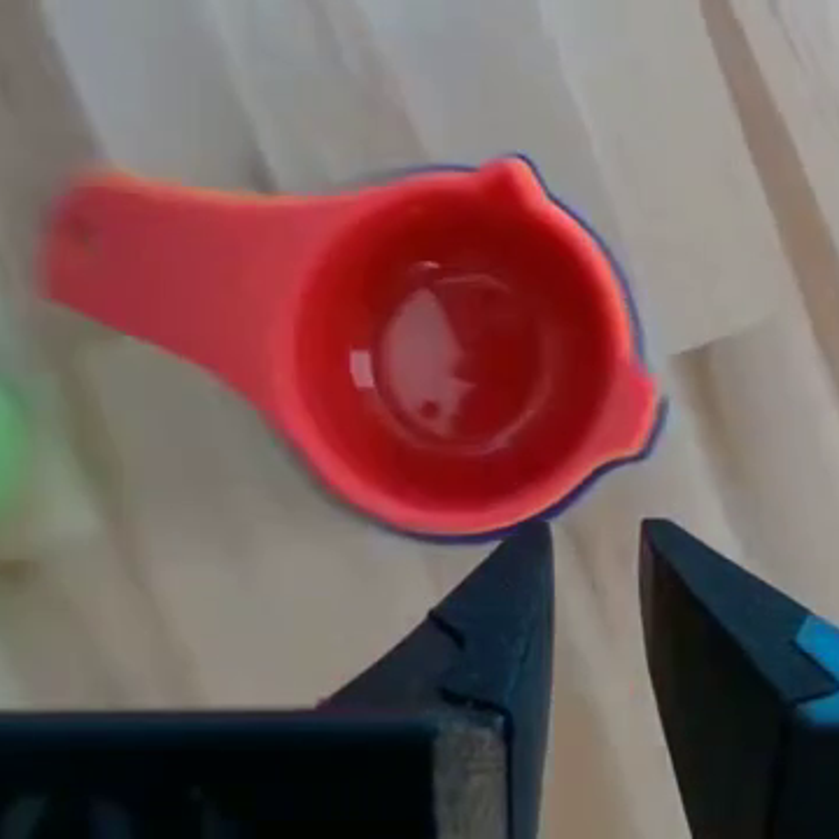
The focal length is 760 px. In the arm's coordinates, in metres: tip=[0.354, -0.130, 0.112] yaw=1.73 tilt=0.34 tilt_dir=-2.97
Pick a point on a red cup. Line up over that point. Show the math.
Red cup: at (460, 350)
Going straight down, the gripper lands at: (581, 499)
Gap right in the image ≈ -0.031 m
Gap up in the image ≈ 0.036 m
Image right, in the arm's axes = (cos(yaw), sin(yaw)) = (cos(1.73), sin(1.73)) = (-0.159, 0.987)
Image up, in the arm's axes = (-sin(yaw), cos(yaw)) = (-0.987, -0.159)
Move = gap right × image right + gap up × image up = -0.031 × (-0.159, 0.987) + 0.036 × (-0.987, -0.159) = (-0.031, -0.036) m
Target = tip + move = (0.354, -0.130) + (-0.031, -0.036) = (0.323, -0.166) m
Distance to move = √((-0.031)² + (-0.036)²) = 0.048 m
Lined up before moving (within 0.02 m)? 0.048 ≥ 0.02, so no
